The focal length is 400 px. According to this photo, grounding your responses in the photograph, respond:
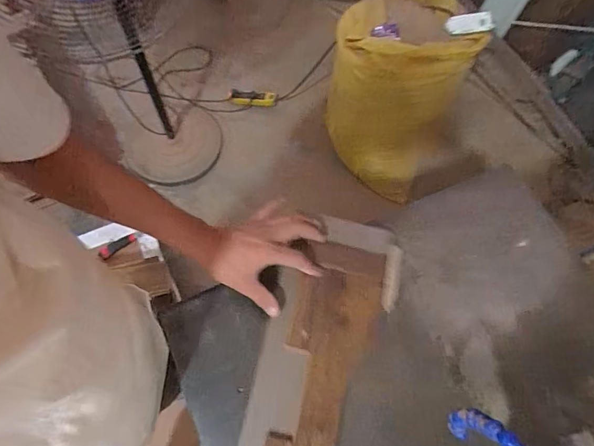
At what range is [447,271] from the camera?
0.582 meters

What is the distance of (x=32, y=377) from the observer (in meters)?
0.264

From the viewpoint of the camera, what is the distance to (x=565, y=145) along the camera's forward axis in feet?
5.889

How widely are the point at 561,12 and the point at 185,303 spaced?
2069mm

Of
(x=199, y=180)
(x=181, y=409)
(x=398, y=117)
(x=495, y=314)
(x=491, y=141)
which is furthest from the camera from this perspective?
(x=491, y=141)

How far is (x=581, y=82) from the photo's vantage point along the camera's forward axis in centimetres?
172.1

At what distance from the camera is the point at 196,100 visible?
1770mm

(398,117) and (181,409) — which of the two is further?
(398,117)

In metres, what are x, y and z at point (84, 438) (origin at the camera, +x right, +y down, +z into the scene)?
(-0.177, 0.179, 0.324)

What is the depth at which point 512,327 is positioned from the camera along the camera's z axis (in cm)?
55.2

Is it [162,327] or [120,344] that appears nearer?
[120,344]

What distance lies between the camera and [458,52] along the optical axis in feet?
3.860

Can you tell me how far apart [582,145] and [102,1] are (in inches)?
73.20

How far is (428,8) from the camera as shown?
1282 mm

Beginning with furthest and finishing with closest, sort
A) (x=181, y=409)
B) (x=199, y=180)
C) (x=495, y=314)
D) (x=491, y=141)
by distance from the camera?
(x=491, y=141) > (x=199, y=180) > (x=181, y=409) > (x=495, y=314)

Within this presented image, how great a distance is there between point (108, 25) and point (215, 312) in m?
0.859

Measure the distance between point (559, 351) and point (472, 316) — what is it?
115 mm

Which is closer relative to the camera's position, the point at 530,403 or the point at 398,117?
the point at 530,403

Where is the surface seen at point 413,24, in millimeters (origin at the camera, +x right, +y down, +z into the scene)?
(378, -648, 1344)

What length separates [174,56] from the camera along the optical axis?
1.769 m

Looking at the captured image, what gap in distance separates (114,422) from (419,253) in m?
0.436

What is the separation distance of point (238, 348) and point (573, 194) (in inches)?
69.72

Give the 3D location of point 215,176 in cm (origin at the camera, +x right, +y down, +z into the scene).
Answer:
(-34.6, -19.5, 168.5)
